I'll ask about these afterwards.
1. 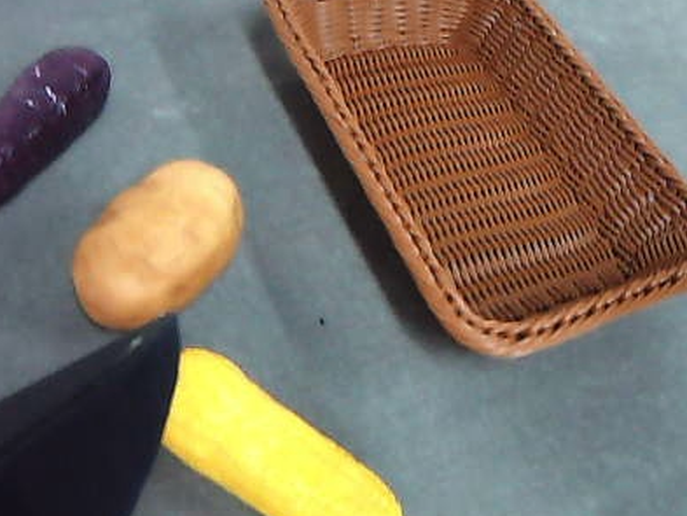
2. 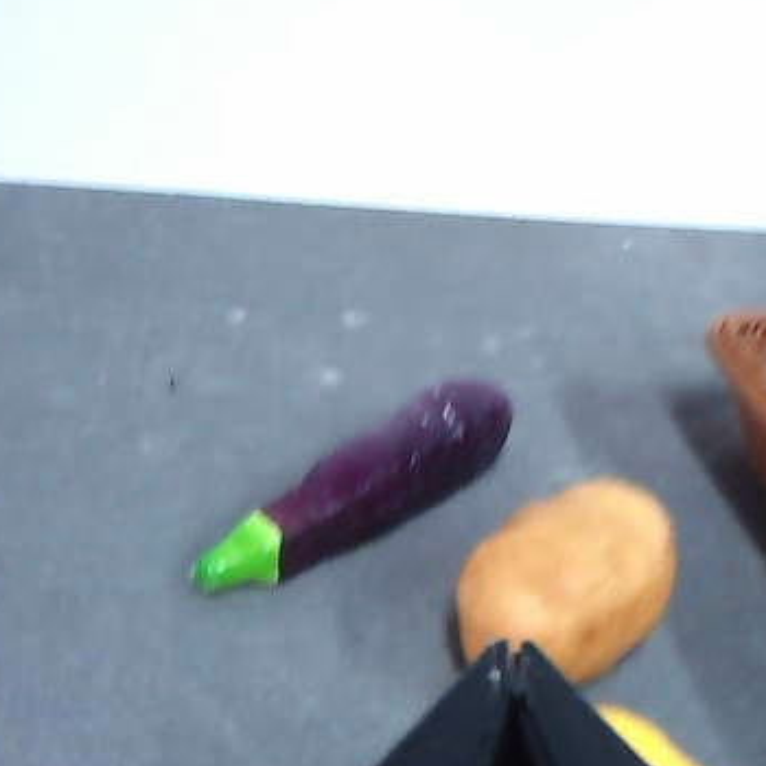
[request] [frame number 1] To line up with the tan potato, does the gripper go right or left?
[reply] Left.
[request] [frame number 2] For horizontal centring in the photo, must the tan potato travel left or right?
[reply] Left.
